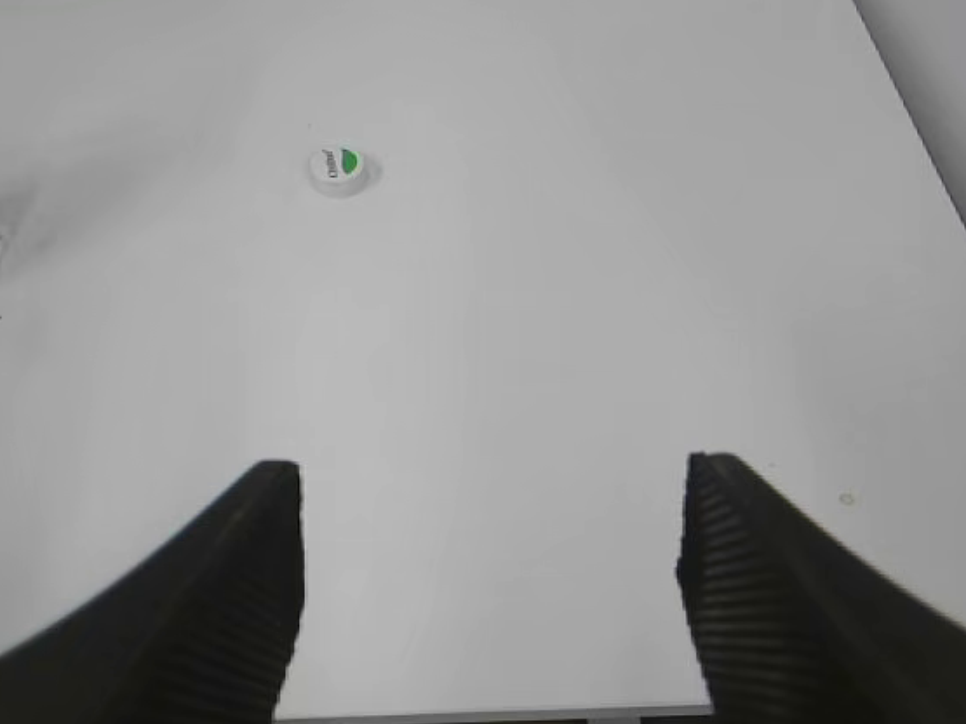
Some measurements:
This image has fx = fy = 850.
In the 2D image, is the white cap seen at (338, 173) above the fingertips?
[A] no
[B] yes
B
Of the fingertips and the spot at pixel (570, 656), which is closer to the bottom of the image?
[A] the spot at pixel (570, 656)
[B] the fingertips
A
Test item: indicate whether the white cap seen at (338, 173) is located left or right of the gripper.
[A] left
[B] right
A
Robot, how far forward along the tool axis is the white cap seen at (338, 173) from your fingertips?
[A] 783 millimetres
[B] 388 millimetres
B
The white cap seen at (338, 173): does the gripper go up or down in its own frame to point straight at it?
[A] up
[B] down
B
